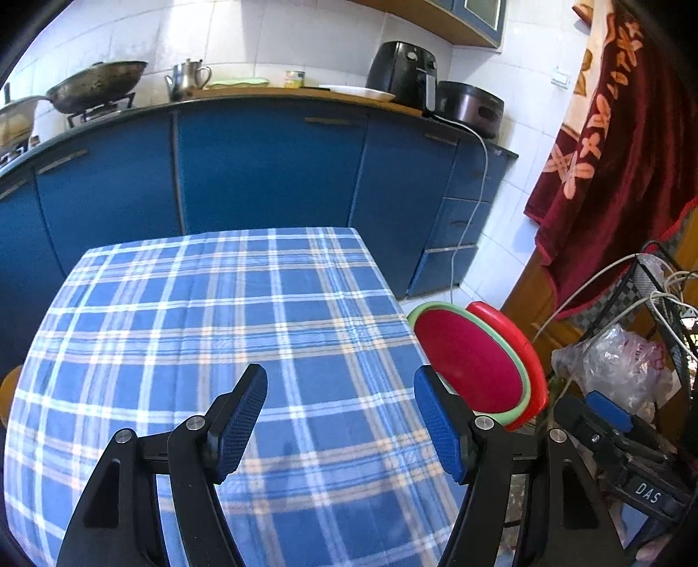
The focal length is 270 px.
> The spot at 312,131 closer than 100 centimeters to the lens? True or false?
true
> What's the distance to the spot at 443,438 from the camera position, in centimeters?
7.7 centimeters
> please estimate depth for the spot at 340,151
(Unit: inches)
24.3 inches
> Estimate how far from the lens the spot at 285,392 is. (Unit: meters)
0.243 meters
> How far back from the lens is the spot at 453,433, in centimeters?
7.1 centimeters
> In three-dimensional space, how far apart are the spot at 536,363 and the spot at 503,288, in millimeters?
897 millimeters
